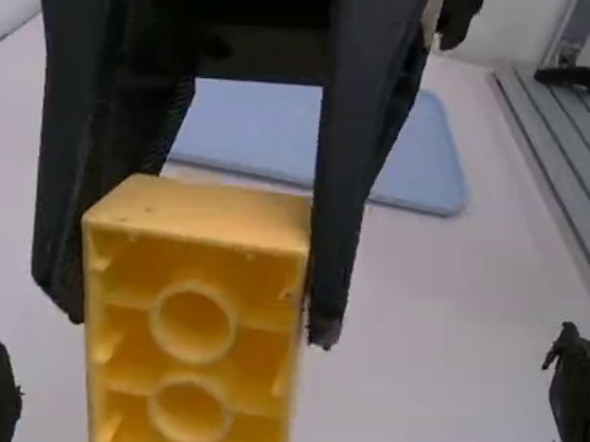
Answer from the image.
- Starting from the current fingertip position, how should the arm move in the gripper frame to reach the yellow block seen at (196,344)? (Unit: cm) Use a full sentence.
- The end effector reaches the yellow block seen at (196,344) with its fingertips after moving 1.4 cm left, 1.0 cm up and 0.4 cm back.
